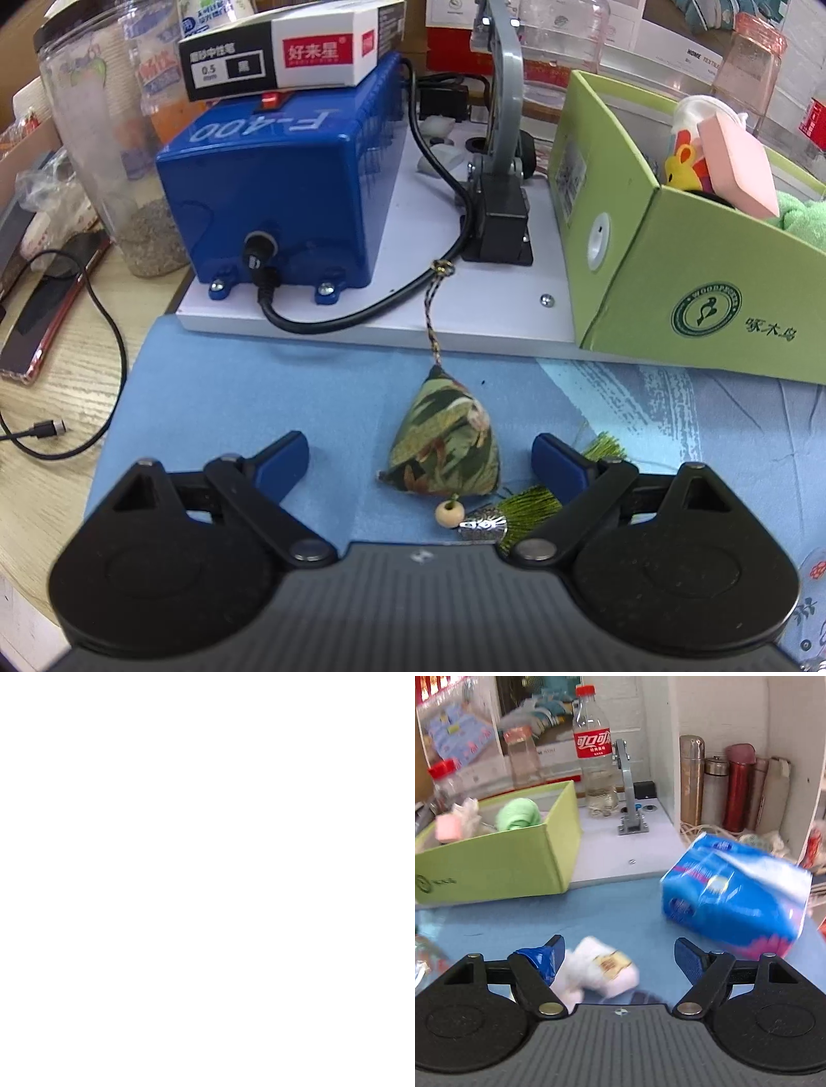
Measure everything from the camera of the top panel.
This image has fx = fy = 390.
Q: What is the direct line distance between the green box located at (672, 268) and the camouflage-patterned sachet located at (445, 445) in centimeters? Answer in JSON.
A: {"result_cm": 10.3}
Q: If I'm looking through this camera, how far away is the green box located at (672, 268) in centimeters? Answer in JSON.
A: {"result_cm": 11.8}
Q: need distance the spot at pixel (535, 176) to the blue cloth located at (233, 363)
Measure in centimeters. Answer in JSON.
A: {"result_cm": 23.1}
Q: distance from camera to the spot at pixel (523, 207) in centimeters? Answer in JSON.
A: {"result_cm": 17.9}
Q: how far away is the camouflage-patterned sachet located at (445, 445) from the camera in this shot
Measure in centimeters. Answer in JSON.
A: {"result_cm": 11.9}
Q: How far is the spot at pixel (489, 196) from where the picture was taken in centimeters? Answer in JSON.
A: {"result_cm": 18.2}
Q: Based on this photo, what's the distance between the spot at pixel (482, 75) and the spot at pixel (489, 196) in centimeters? Answer in JSON.
A: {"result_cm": 24.5}
Q: please estimate depth for the spot at pixel (535, 176)
Measure in centimeters. Answer in JSON.
A: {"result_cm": 25.2}
